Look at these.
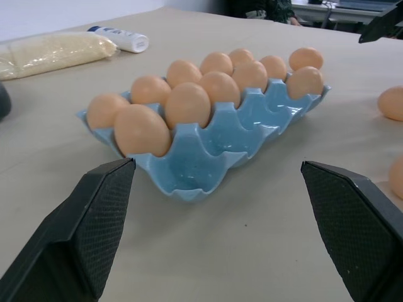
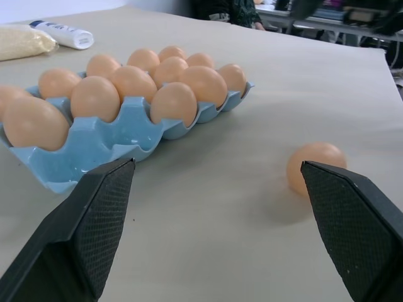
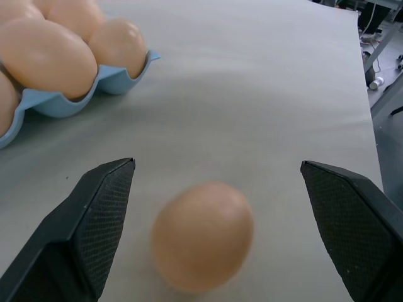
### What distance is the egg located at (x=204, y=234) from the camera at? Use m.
0.102

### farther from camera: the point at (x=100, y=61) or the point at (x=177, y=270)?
point at (x=100, y=61)

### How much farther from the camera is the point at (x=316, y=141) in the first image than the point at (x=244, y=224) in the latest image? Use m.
0.125

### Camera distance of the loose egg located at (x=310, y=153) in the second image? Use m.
0.180

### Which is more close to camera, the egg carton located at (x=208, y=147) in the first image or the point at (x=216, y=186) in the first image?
point at (x=216, y=186) in the first image

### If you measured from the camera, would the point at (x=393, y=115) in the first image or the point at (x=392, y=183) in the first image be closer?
point at (x=392, y=183) in the first image

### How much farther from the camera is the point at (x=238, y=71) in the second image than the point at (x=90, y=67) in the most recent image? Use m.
0.105

